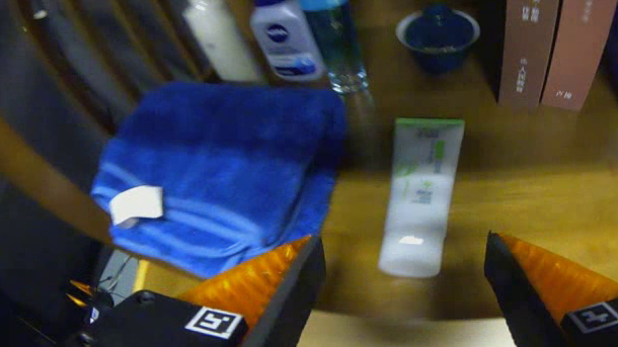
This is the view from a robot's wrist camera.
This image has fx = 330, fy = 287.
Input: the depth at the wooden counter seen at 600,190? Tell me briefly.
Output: Around 165 mm.
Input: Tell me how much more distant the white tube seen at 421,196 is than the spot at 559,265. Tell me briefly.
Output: About 125 mm.
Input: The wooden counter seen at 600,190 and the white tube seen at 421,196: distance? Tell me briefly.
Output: Around 131 mm, point to point.
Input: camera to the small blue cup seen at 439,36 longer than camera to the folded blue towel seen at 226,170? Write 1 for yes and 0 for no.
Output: 1
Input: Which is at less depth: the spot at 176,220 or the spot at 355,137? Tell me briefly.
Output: Going with the spot at 176,220.
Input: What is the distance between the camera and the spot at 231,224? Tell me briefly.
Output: Roughly 203 mm from the viewpoint.
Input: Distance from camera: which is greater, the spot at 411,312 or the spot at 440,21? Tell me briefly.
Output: Farther: the spot at 440,21
